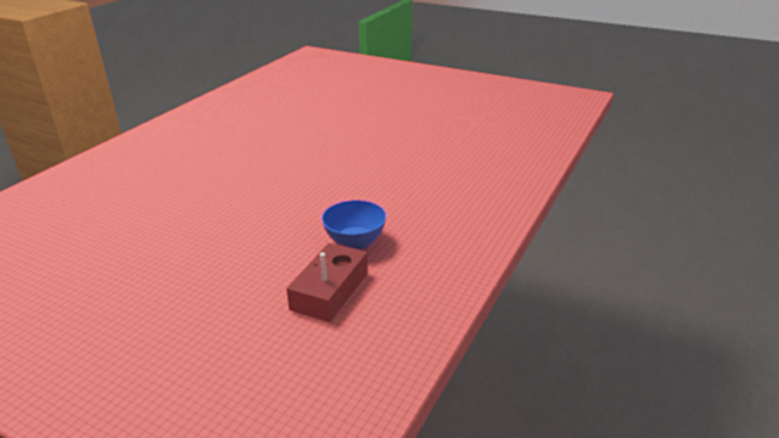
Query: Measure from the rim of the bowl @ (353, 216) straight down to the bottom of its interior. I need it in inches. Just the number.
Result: 1.3
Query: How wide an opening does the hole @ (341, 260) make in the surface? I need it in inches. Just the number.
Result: 0.9
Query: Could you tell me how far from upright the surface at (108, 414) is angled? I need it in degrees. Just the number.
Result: 90
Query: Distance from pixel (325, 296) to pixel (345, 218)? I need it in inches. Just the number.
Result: 7.3
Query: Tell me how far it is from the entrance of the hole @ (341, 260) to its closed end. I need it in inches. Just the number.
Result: 0.4
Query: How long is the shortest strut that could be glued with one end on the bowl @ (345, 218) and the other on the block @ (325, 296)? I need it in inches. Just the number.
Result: 0.5
